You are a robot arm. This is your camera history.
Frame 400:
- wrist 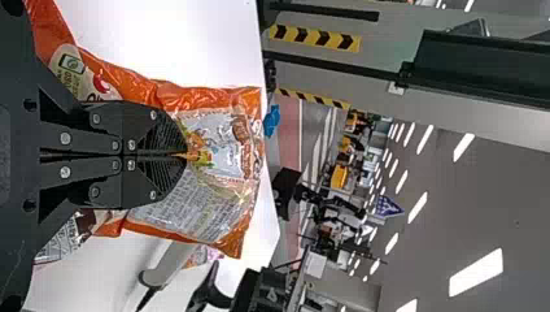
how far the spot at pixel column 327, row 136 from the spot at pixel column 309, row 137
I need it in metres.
2.32m
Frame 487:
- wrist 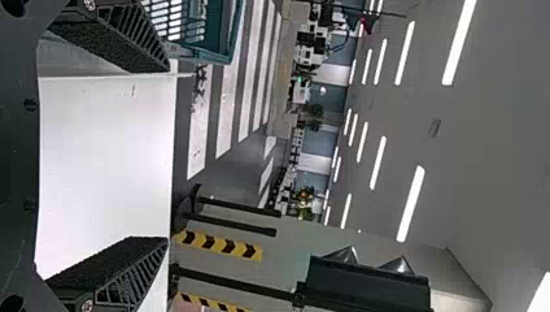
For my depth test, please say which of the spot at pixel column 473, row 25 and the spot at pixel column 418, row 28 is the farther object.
The spot at pixel column 418, row 28
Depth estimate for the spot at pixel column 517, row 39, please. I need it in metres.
2.53m
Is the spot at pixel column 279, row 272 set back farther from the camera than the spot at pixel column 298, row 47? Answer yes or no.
No
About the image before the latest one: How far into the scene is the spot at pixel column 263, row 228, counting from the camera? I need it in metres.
1.37m
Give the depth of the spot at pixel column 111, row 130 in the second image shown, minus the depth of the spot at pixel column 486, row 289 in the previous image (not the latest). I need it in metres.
-2.66m
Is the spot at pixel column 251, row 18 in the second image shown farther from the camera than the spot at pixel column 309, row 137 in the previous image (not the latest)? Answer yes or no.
No
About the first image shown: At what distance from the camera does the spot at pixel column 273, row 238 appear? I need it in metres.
1.62m
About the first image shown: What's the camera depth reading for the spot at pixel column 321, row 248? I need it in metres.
8.64m
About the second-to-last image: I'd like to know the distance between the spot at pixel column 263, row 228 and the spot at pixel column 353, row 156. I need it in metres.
10.32m
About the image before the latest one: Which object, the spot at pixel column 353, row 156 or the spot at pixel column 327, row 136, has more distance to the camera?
The spot at pixel column 353, row 156
